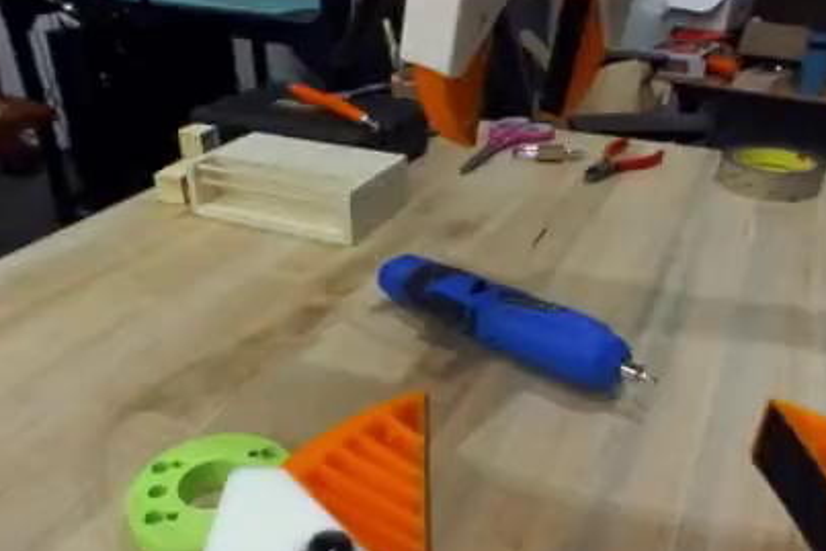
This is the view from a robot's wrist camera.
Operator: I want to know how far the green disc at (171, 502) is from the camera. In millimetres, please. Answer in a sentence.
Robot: The z-distance from the camera to the green disc at (171, 502) is 374 millimetres.
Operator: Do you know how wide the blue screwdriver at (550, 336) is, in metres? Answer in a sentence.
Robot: From the image, the width of the blue screwdriver at (550, 336) is estimated at 0.043 metres.
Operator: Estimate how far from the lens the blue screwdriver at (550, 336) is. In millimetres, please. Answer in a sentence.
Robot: The estimated depth of the blue screwdriver at (550, 336) from the camera is 475 millimetres.
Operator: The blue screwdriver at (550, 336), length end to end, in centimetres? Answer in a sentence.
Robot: The true length of the blue screwdriver at (550, 336), not its pixel size, is 21.7 centimetres.
